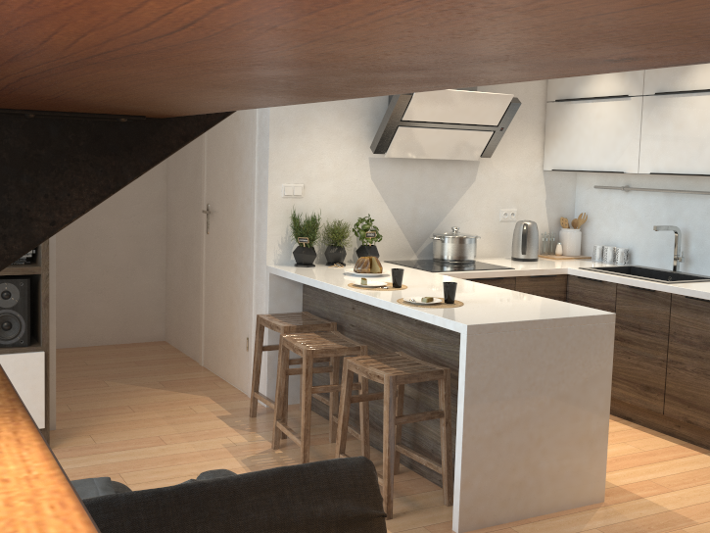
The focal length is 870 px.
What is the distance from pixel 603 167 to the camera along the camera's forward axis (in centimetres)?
557

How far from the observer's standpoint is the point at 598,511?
3.79 m

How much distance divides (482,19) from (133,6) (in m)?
0.10

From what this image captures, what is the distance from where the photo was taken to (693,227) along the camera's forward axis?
537 cm

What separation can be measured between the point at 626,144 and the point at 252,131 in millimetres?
2316

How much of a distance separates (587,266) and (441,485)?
7.05 feet

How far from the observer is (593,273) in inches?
208

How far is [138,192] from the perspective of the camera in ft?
22.0

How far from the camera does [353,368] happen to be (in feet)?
12.6

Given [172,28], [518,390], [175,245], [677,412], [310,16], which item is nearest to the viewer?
[310,16]

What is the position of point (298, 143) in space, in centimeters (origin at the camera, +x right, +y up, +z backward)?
(-34, 73, -513)

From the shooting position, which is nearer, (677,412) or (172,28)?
(172,28)

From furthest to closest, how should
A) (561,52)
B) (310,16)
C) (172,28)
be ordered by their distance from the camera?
(561,52) → (172,28) → (310,16)

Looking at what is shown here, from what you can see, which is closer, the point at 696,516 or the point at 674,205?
the point at 696,516

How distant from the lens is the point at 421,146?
5.40 meters

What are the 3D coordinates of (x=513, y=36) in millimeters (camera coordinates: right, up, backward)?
(53, 77, -289)

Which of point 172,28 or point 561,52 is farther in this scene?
point 561,52

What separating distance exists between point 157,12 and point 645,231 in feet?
19.0

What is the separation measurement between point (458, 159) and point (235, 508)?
4522 mm

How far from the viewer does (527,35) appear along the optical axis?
0.94 ft

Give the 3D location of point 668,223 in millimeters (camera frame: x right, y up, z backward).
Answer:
(1990, 271, -5534)

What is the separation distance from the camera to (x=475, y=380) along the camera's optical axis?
3.47 m

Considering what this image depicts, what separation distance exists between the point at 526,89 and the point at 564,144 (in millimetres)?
458
